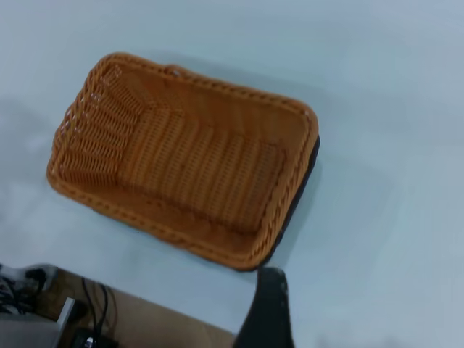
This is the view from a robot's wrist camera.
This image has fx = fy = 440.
Any baskets in view? Write 1 for yes and 0 for no. 1
